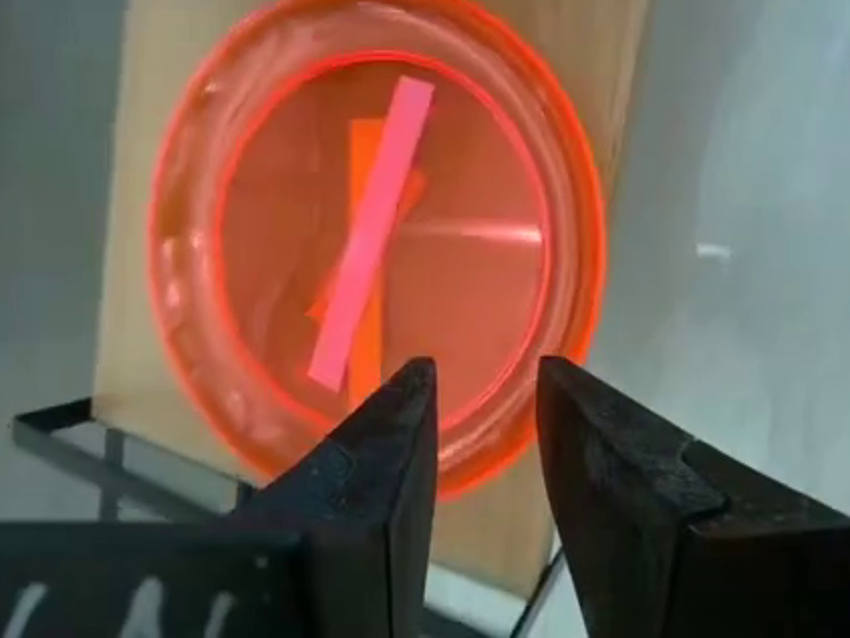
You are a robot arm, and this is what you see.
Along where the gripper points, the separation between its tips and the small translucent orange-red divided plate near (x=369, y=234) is 10.0 centimetres.
